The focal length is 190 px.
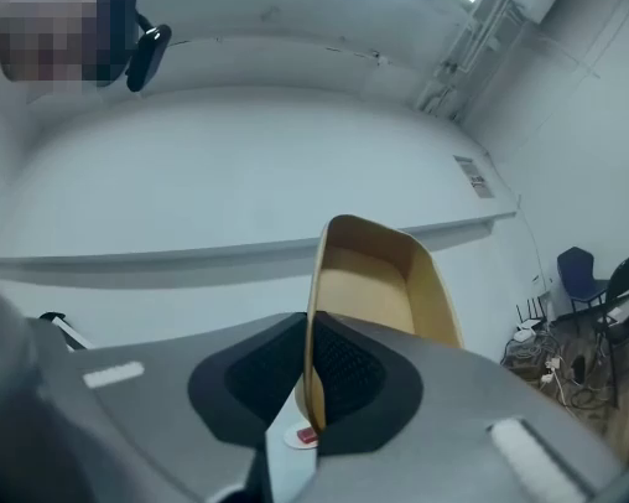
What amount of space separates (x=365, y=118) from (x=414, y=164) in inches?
24.68

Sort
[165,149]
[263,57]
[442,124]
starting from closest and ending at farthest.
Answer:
[165,149], [263,57], [442,124]

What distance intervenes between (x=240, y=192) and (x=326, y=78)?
1.50 m

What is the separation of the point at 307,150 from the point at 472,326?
1734mm

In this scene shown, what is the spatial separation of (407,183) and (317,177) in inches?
27.21

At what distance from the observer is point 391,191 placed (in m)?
1.17

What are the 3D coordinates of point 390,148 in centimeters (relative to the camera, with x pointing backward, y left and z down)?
(-134.6, -64.1, -84.8)

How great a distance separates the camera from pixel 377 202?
1107mm

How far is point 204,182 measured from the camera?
0.92 m

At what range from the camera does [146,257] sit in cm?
77.6

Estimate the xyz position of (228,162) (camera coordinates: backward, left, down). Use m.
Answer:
(-0.992, 0.526, -0.526)

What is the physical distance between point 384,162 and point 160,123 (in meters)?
1.79

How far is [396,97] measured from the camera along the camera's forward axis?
1.62 metres

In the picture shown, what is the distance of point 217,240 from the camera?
84.1cm

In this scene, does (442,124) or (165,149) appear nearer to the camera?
(165,149)

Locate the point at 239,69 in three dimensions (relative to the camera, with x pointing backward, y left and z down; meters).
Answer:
(-1.135, 0.677, -1.582)

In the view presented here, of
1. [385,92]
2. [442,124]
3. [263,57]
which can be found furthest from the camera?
[442,124]

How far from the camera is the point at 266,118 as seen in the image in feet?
3.89

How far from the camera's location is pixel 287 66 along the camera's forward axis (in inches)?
46.97

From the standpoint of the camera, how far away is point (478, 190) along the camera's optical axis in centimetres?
145.7

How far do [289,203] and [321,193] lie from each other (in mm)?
203

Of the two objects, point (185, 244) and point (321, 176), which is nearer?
point (185, 244)

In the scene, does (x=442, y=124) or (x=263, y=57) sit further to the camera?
(x=442, y=124)
